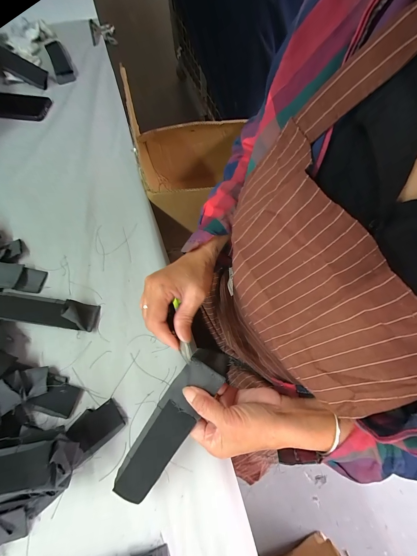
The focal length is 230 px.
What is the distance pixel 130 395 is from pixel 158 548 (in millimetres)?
180

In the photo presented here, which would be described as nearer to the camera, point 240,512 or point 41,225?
point 240,512

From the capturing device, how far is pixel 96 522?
298 mm

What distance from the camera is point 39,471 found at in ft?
0.816

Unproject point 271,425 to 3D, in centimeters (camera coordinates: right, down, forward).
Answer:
(6.1, 14.3, 22.0)

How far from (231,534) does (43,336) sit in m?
0.383

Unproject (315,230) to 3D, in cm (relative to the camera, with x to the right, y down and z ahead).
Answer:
(8.1, -3.6, 17.4)

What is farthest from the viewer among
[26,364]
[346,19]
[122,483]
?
[26,364]

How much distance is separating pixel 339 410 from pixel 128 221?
438mm

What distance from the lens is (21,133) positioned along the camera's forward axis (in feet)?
1.774

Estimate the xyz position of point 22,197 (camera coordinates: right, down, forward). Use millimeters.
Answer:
(-376, -163, 461)

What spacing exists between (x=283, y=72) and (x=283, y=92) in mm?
13

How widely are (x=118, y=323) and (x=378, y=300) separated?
363 millimetres

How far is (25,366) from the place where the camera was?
35.6 cm

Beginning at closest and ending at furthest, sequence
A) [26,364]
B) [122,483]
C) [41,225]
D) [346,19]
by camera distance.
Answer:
1. [346,19]
2. [122,483]
3. [26,364]
4. [41,225]

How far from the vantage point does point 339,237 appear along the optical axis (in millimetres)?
166

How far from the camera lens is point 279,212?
0.186 metres

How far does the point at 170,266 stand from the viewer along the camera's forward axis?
0.277m

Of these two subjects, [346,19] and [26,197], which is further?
[26,197]

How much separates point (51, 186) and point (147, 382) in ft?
1.391

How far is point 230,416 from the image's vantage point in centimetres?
22.3

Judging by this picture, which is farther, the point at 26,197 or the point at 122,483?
the point at 26,197

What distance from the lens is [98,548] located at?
0.290m
